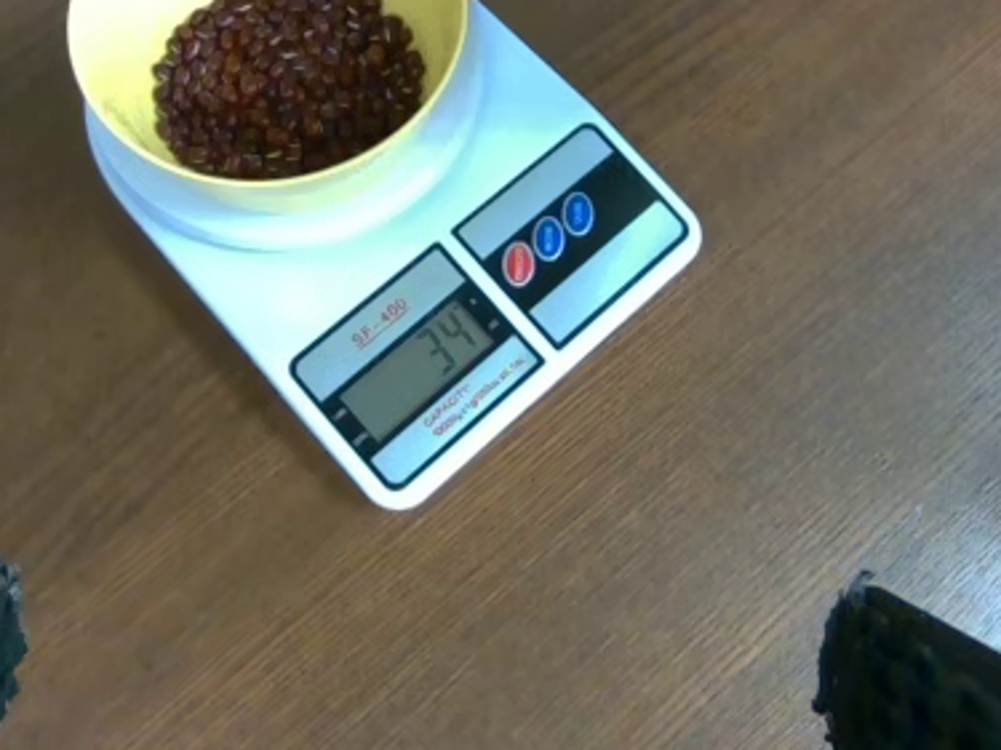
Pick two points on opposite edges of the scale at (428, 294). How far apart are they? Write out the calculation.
Physical span ≈ 15.1 cm
Edge pixels: (230, 330), (537, 57)
Span in the image = √((537 - 230)² + (330 - 57)²) = 411 px
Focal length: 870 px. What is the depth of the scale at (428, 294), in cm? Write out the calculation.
Distance from the camera = focal length × physical span / span in the image = 870 × 15.1 / 411 = 32.0 cm
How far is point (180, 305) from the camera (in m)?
0.32
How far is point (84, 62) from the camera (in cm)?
25.4
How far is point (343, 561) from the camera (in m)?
0.29
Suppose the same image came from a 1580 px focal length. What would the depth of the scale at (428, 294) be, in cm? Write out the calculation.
Distance from the camera = focal length × physical span / span in the image = 1580 × 15.1 / 411 = 58.0 cm
